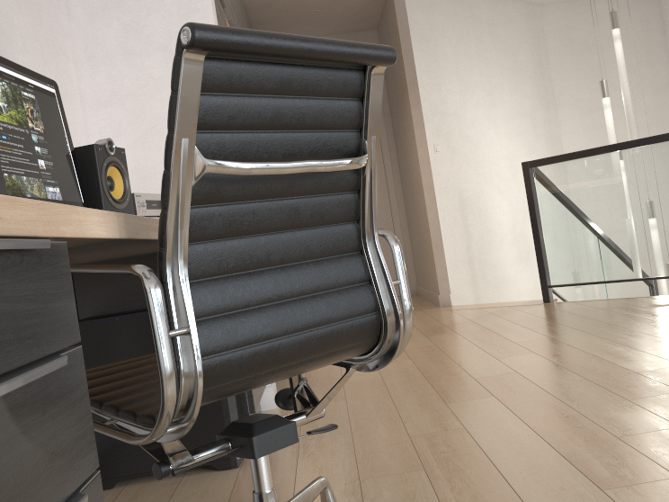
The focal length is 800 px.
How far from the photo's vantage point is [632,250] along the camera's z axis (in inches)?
202

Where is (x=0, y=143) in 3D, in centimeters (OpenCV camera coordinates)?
(-84, -27, 202)

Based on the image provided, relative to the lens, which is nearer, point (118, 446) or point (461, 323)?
point (118, 446)

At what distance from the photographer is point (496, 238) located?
6.93 metres

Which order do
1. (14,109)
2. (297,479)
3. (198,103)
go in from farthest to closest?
(297,479), (14,109), (198,103)

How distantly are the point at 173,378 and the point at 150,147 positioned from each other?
2.34 m

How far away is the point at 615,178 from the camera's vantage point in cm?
515

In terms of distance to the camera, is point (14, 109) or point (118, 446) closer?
point (14, 109)

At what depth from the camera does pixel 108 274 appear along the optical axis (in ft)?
8.95

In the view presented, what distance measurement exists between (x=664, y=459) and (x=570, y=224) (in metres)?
3.60

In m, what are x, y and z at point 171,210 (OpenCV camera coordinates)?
(-0.24, -0.06, 1.18)

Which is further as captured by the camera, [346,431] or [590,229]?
[590,229]

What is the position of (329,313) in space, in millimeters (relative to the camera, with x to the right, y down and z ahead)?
(-9, 111, 1429)

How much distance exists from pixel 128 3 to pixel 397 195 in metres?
4.88

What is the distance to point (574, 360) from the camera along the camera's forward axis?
338cm

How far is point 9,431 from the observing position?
73 cm

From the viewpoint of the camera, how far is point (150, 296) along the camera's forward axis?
3.76 feet

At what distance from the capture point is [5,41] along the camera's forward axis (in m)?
2.56

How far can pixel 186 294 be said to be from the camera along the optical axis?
47.0 inches

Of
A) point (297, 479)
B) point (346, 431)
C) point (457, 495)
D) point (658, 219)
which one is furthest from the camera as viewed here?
point (658, 219)

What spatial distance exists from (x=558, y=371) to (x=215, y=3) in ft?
7.16

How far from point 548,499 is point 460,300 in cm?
467

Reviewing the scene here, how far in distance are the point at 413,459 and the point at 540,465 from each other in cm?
39
